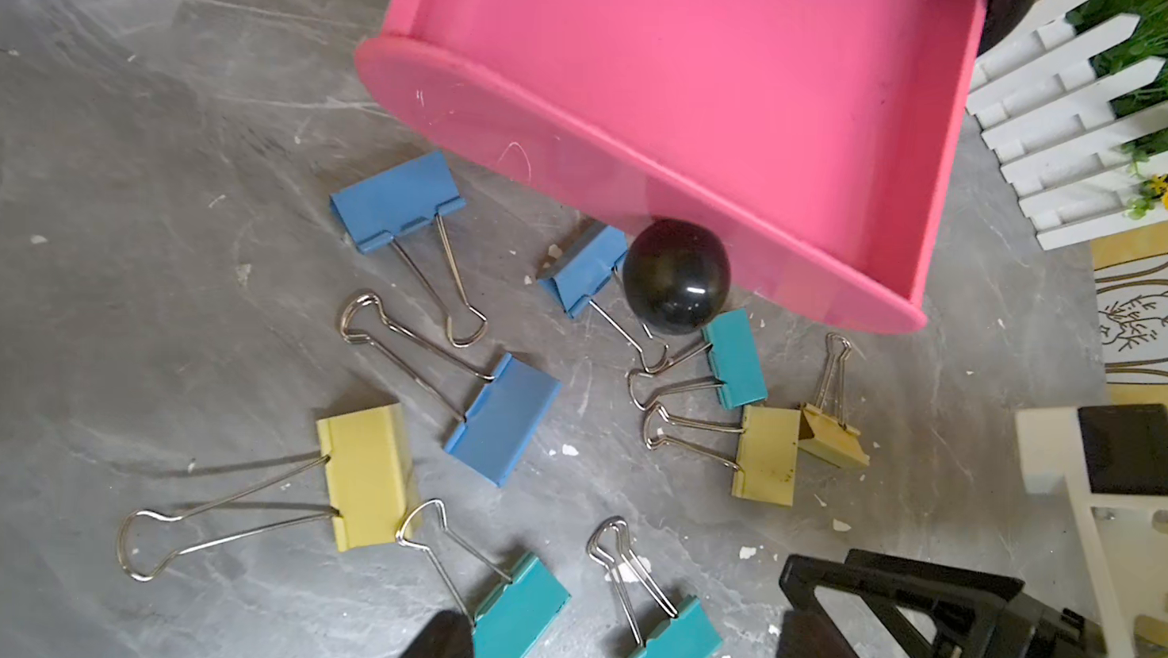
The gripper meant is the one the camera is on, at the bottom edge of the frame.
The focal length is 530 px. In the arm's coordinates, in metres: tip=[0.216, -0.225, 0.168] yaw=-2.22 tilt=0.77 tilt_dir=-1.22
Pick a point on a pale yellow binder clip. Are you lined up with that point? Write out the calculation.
Pale yellow binder clip: pixel (367, 456)
Where the gripper would land, going straight down: (448, 516)
Gap right in the picture ~ -0.036 m
Gap up in the picture ~ 0.026 m
Picture right, in the arm's axes = (cos(yaw), sin(yaw)) = (cos(-2.22), sin(-2.22)) = (-0.605, -0.797)
Picture up, in the arm's axes = (-sin(yaw), cos(yaw)) = (0.797, -0.605)
Move = gap right * picture right + gap up * picture up = -0.036 * (-0.605, -0.797) + 0.026 * (0.797, -0.605) = (0.043, 0.013) m
Target = tip + move = (0.216, -0.225) + (0.043, 0.013) = (0.259, -0.212) m
Length of the move = sqrt(0.043**2 + 0.013**2) = 0.045 m
Lined up (within 0.02 m)? 0.045 >= 0.02, so no
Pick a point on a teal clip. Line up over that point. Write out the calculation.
Teal clip: pixel (515, 615)
Where the gripper would land, going straight down: (448, 516)
Gap right in the picture ~ 0.027 m
Gap up in the picture ~ -0.039 m
Picture right, in the arm's axes = (cos(yaw), sin(yaw)) = (cos(-2.22), sin(-2.22)) = (-0.605, -0.797)
Picture up, in the arm's axes = (-sin(yaw), cos(yaw)) = (0.797, -0.605)
Move = gap right * picture right + gap up * picture up = 0.027 * (-0.605, -0.797) + (-0.039) * (0.797, -0.605) = (-0.047, 0.002) m
Target = tip + move = (0.216, -0.225) + (-0.047, 0.002) = (0.169, -0.223) m
Length of the move = sqrt((-0.047)**2 + 0.002**2) = 0.047 m
Already lined up (within 0.02 m)? 0.047 >= 0.02, so no
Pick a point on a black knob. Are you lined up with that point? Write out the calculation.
Black knob: pixel (679, 261)
Where the gripper would land, going straight down: (448, 516)
Gap right in the picture ~ 0.031 m
Gap up in the picture ~ 0.077 m
Picture right, in the arm's axes = (cos(yaw), sin(yaw)) = (cos(-2.22), sin(-2.22)) = (-0.605, -0.797)
Picture up, in the arm's axes = (-sin(yaw), cos(yaw)) = (0.797, -0.605)
Move = gap right * picture right + gap up * picture up = 0.031 * (-0.605, -0.797) + 0.077 * (0.797, -0.605) = (0.043, -0.071) m
Target = tip + move = (0.216, -0.225) + (0.043, -0.071) = (0.259, -0.296) m
Length of the move = sqrt(0.043**2 + (-0.071)**2) = 0.083 m
Lined up (within 0.02 m)? 0.083 >= 0.02, so no
